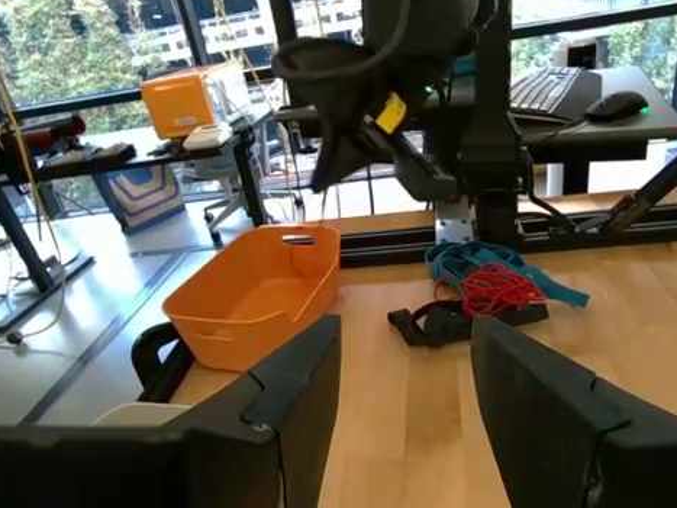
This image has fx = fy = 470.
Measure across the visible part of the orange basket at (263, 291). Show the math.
Real span: about 21.6 cm
Edges: (188, 342), (339, 235)
Span in pixels = sqrt((339 - 188)^2 + (342 - 235)^2) = 185 px
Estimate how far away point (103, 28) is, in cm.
314.1
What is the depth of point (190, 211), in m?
3.54
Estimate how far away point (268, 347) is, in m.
0.46
